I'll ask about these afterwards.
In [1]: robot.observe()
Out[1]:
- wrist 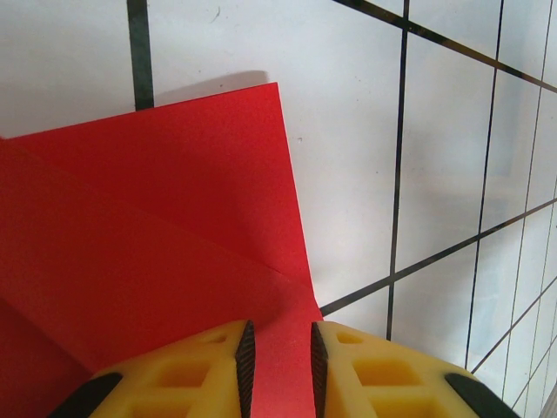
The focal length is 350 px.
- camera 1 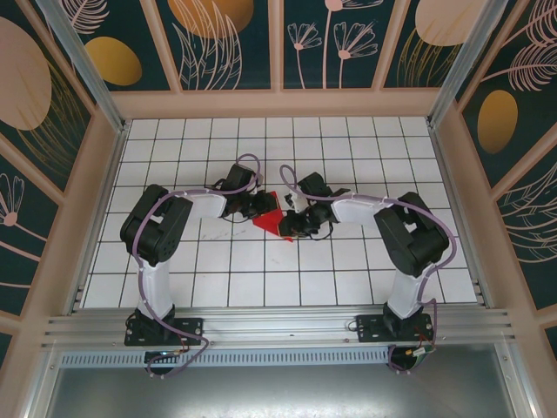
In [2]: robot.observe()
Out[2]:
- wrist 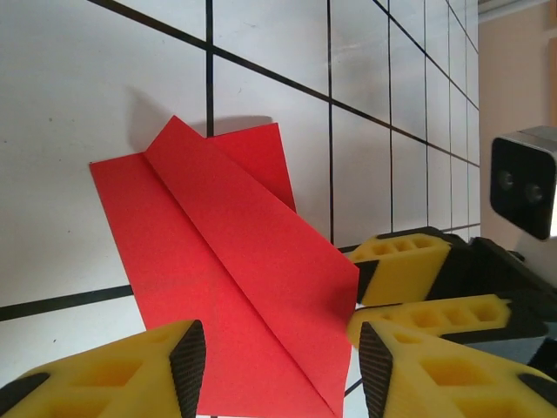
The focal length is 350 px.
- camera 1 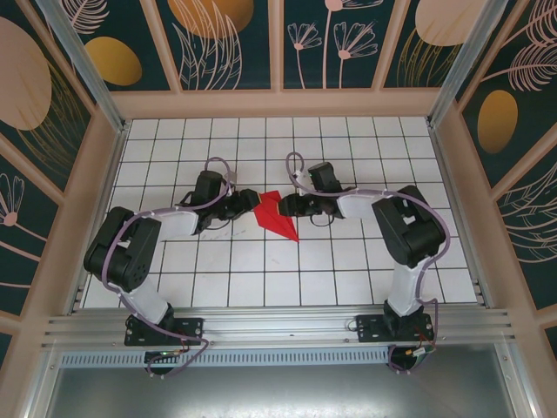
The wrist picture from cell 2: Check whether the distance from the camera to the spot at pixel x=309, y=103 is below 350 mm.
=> Yes
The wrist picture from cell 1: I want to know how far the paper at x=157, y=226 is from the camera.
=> 72 mm
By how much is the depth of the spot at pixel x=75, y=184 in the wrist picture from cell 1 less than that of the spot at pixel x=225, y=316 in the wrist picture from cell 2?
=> 93 mm
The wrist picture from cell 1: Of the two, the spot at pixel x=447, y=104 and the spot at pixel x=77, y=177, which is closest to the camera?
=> The spot at pixel x=77, y=177
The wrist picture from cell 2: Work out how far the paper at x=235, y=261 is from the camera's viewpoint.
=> 151 mm
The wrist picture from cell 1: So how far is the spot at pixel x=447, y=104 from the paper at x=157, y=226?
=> 145 mm
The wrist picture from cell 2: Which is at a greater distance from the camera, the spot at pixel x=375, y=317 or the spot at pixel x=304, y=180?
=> The spot at pixel x=304, y=180
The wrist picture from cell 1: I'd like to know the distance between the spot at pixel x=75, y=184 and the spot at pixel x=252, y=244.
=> 43 mm
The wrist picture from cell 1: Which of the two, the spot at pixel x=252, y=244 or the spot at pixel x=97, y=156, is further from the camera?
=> The spot at pixel x=252, y=244
